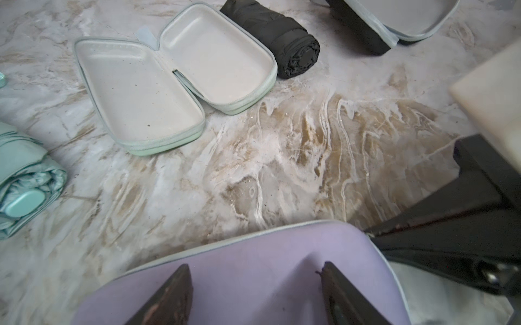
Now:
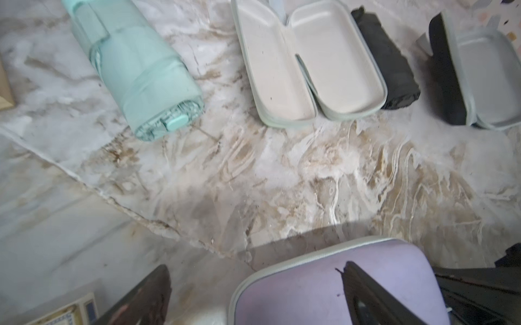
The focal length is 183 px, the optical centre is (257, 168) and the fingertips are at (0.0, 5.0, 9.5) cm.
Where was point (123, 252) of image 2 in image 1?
out of view
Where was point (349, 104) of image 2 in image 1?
[245, 89]
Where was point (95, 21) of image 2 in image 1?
out of view
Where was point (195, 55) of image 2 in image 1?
[63, 121]
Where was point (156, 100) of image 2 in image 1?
out of view
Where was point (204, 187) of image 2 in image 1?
[83, 263]
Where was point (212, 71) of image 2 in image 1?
[84, 129]
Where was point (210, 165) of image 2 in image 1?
[89, 231]
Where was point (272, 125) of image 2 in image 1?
[151, 153]
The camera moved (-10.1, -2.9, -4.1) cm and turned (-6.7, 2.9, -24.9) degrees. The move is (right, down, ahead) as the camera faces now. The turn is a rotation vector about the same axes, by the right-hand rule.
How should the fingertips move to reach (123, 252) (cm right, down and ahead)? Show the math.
Match in image 1: out of view, so can't triangulate
Depth by eye ≈ 14.5 cm
Right of the camera ≈ -10.7 cm
Down from the camera ≈ 6.2 cm
From the fingertips = (right, down, depth) − fingertips = (-10.7, 6.2, 14.5) − (0.0, 5.0, 9.5) = (-10.7, 1.2, 5.0) cm
Would closing now pinch that exact spot? no
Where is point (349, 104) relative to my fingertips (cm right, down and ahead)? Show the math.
Match in image 1: (245, 89)
Lens distortion: small
With the camera's turn undone = (245, 89) rotated by (6.7, -2.9, 24.9) degrees = (276, 63)
Shift in x = 276 − 349 = -73 px
Pixels from centre = 276 − 257 = 19 px
Depth = (focal length × move right − pixels from centre × move ahead) ÷ shift = (183 × (-10.1) − 19 × (-4.1)) ÷ (-73) = (-1848.3 − (-77.9)) ÷ (-73) = -1770.4 ÷ (-73) = 24.3 cm
Right of the camera ≈ 12.3 cm
Down from the camera ≈ -8.0 cm
From the fingertips = (right, down, depth) − fingertips = (12.3, -8.0, 24.3) − (0.0, 5.0, 9.5) = (12.3, -13.0, 14.8) cm
Would closing now pinch that exact spot? no
